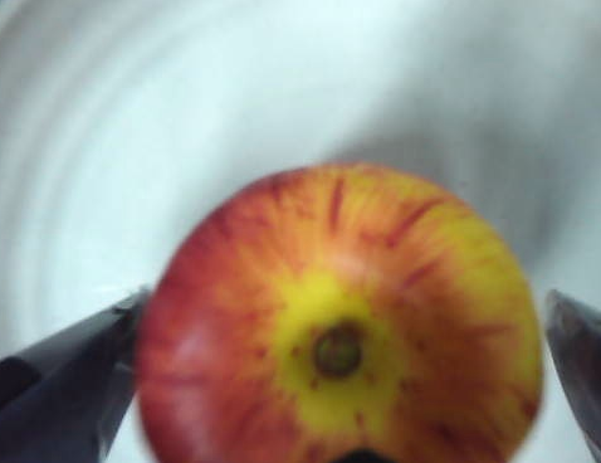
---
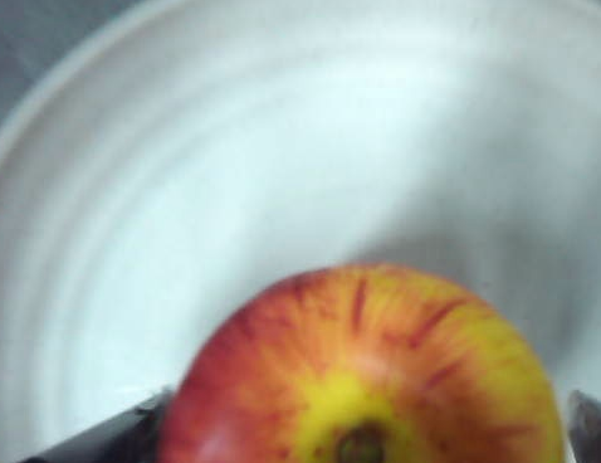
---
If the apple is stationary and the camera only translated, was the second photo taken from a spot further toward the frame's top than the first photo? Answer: yes
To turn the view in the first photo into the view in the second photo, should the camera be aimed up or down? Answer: up
